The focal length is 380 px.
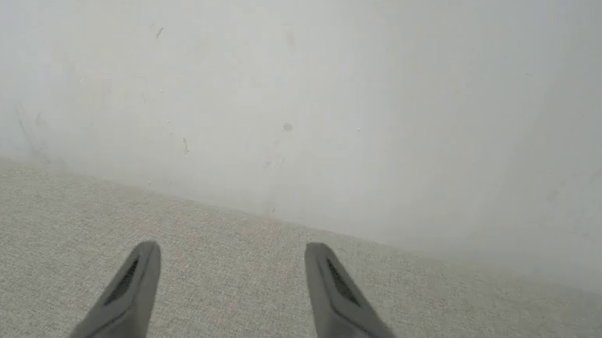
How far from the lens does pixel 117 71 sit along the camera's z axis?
43.4cm

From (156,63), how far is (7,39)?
0.221 meters

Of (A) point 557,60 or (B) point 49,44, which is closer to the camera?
(A) point 557,60

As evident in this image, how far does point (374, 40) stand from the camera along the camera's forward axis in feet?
1.209

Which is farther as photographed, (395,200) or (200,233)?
(395,200)

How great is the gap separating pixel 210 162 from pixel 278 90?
0.126m

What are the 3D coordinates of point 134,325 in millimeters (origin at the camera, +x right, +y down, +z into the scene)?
(-37, 34, 77)

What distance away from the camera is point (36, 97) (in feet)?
1.561

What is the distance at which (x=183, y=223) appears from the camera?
29.6 cm

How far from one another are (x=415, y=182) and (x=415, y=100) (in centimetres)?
8.6

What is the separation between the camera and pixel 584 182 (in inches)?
15.18

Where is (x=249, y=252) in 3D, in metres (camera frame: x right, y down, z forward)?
(-0.038, 0.061, 0.273)

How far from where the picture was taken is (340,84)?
391 millimetres

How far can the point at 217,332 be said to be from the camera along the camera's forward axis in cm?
19.8

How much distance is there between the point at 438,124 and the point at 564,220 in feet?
0.506

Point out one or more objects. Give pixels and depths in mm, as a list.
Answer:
- pale wall (236, 42): 393 mm

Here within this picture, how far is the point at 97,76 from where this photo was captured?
0.443m

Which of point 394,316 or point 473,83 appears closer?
point 394,316
